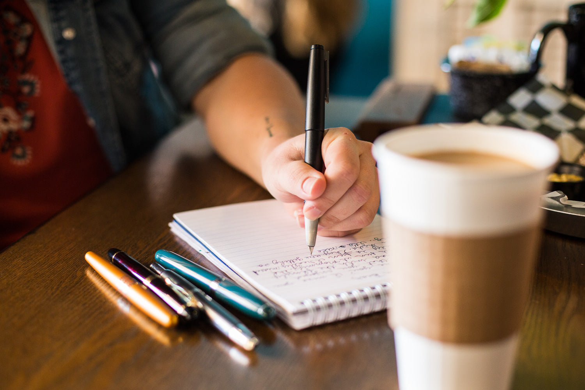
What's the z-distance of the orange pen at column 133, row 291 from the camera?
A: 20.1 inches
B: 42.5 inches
A
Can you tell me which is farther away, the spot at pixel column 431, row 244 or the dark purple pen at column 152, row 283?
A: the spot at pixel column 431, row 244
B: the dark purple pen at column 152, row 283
B
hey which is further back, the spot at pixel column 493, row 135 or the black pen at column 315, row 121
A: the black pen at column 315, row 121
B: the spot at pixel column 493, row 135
A
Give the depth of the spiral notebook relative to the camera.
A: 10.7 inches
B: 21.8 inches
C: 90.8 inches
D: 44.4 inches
B
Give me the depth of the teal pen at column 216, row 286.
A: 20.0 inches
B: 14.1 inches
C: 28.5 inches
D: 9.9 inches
A
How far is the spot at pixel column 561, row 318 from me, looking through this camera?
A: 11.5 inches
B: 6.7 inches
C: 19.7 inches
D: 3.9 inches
C
